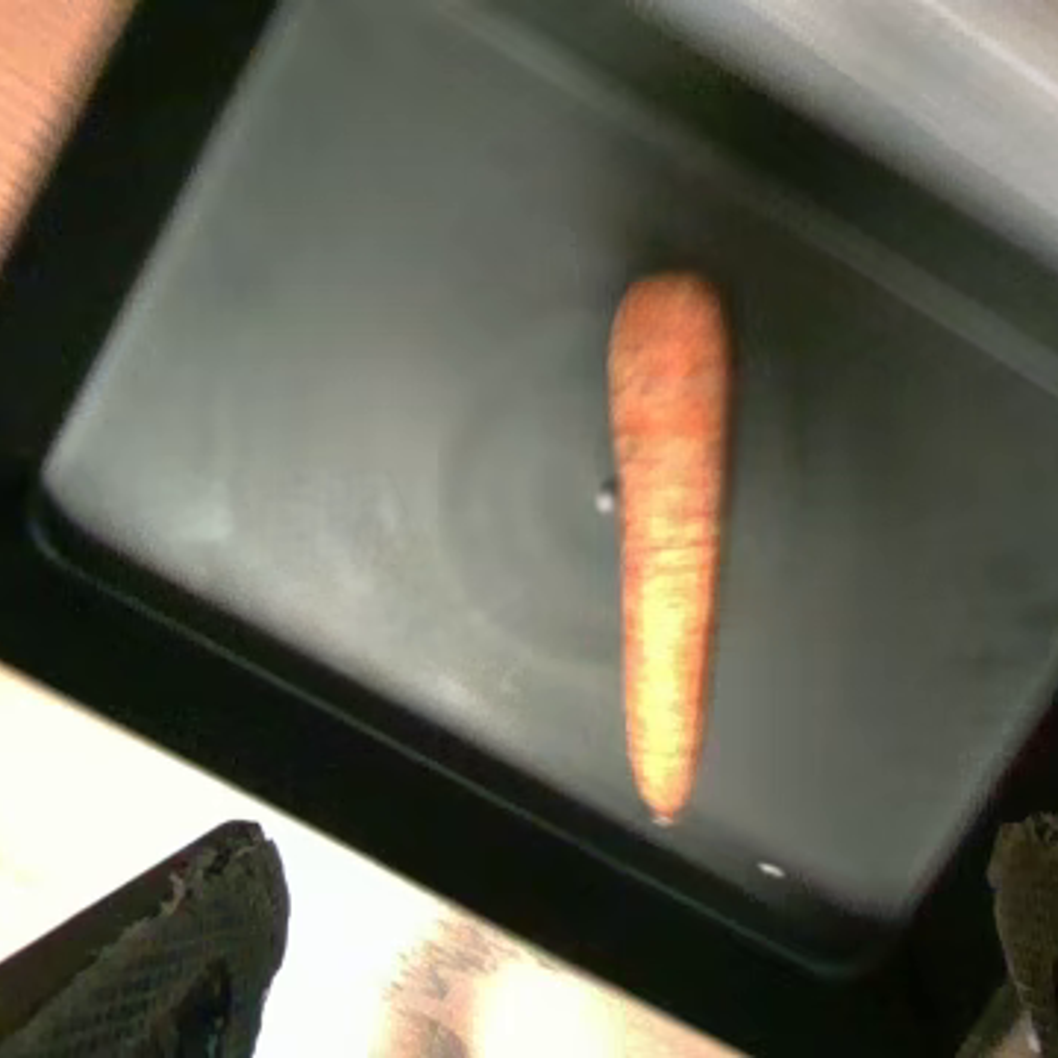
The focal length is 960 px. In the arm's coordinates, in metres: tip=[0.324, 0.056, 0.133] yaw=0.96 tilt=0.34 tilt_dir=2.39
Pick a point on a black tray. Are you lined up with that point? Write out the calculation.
Black tray: pixel (245, 512)
Going straight down, the gripper lands at: (598, 595)
Error right in the image ≈ -0.087 m
Error up in the image ≈ 0.020 m
Image right, in the arm's axes = (cos(yaw), sin(yaw)) = (cos(0.96), sin(0.96)) = (0.574, 0.819)
Image up, in the arm's axes = (-sin(yaw), cos(yaw)) = (-0.819, 0.574)
Move = error right × image right + error up × image up = -0.087 × (0.574, 0.819) + 0.020 × (-0.819, 0.574) = (-0.066, -0.060) m
New position = tip + move = (0.324, 0.056) + (-0.066, -0.060) = (0.258, -0.004) m
Distance to move = √((-0.066)² + (-0.060)²) = 0.089 m
Lined up (within 0.02 m)? 0.089 ≥ 0.02, so no
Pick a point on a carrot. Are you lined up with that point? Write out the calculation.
Carrot: pixel (668, 357)
Going straight down, the gripper lands at: (598, 595)
Error right in the image ≈ 0.014 m
Error up in the image ≈ 0.058 m
Image right, in the arm's axes = (cos(yaw), sin(yaw)) = (cos(0.96), sin(0.96)) = (0.574, 0.819)
Image up, in the arm's axes = (-sin(yaw), cos(yaw)) = (-0.819, 0.574)
Move = error right × image right + error up × image up = 0.014 × (0.574, 0.819) + 0.058 × (-0.819, 0.574) = (-0.039, 0.045) m
New position = tip + move = (0.324, 0.056) + (-0.039, 0.045) = (0.285, 0.101) m
Distance to move = √((-0.039)² + 0.045²) = 0.060 m
Lined up (within 0.02 m)? 0.060 ≥ 0.02, so no
